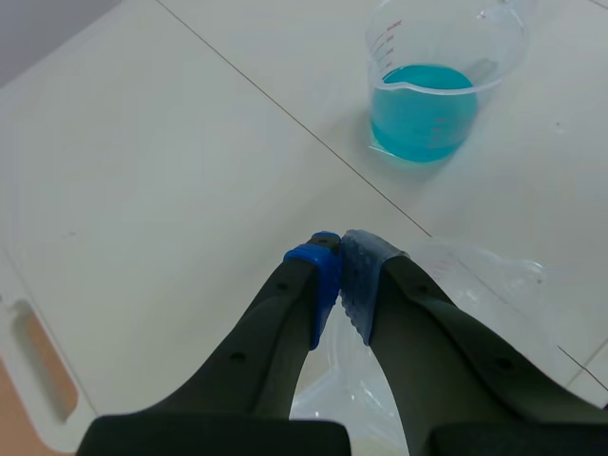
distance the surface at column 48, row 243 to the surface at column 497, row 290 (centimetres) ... 35.5
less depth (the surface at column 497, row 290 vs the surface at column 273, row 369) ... surface at column 273, row 369
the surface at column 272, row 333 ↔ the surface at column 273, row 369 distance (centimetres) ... 0.8
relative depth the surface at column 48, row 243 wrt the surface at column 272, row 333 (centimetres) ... 23.7
